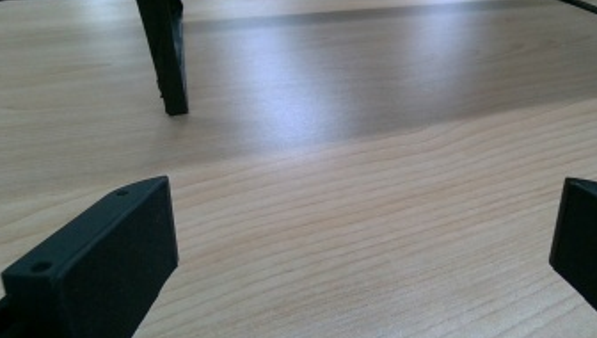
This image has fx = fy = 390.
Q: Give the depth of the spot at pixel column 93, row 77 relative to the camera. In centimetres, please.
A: 30.3
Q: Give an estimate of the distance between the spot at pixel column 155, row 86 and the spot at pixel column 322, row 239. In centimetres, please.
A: 18.9
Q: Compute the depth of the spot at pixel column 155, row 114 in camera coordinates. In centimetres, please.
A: 25.9
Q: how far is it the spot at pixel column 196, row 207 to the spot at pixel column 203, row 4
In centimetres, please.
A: 33.5
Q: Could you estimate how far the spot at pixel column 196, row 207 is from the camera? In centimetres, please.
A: 19.2
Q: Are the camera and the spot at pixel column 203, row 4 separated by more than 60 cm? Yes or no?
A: No.
